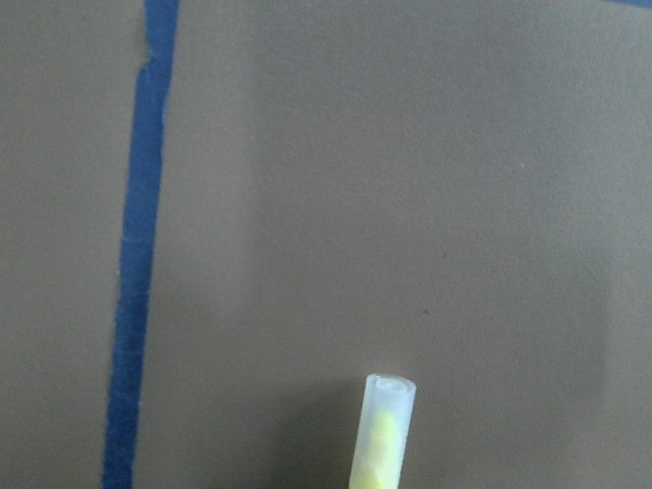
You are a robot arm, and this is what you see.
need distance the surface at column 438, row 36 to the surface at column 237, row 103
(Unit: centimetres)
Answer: About 6.6cm.
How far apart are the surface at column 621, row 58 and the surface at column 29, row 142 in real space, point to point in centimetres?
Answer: 18.8cm
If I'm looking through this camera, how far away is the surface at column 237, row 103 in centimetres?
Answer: Its depth is about 14.5cm.
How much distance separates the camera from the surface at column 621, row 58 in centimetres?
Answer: It's about 15.1cm away.
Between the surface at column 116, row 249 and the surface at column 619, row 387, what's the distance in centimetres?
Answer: The distance is about 17.5cm.
